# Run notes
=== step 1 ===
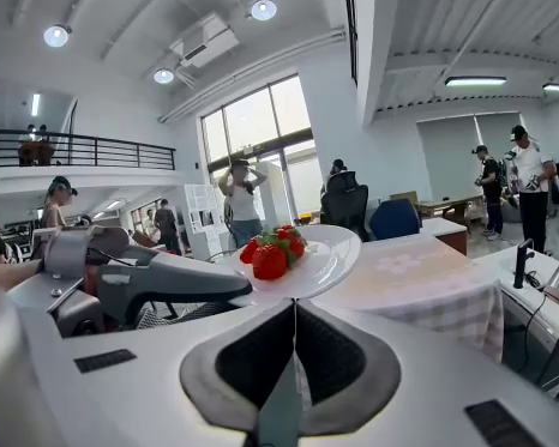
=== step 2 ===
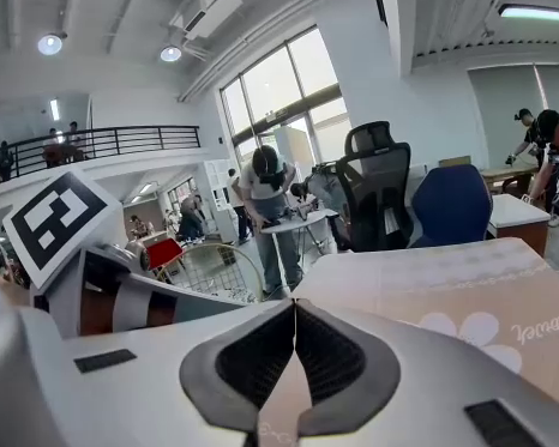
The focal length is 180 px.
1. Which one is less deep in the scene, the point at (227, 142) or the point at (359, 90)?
point at (359, 90)
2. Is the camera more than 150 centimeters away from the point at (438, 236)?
No
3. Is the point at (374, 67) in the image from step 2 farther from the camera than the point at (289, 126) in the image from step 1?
No
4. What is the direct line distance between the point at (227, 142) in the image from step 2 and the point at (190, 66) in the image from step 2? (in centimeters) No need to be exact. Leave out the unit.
328
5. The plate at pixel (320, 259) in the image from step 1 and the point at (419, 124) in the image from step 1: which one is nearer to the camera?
plate at pixel (320, 259) in the image from step 1
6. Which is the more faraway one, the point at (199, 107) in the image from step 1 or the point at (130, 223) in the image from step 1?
point at (130, 223) in the image from step 1
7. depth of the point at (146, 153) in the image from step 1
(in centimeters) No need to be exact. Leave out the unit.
486
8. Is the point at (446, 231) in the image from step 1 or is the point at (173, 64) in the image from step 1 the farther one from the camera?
point at (173, 64) in the image from step 1
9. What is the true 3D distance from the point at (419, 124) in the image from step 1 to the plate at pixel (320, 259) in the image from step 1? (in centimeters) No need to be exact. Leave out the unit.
494
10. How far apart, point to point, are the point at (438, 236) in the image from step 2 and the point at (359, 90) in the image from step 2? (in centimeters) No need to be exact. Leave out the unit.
346
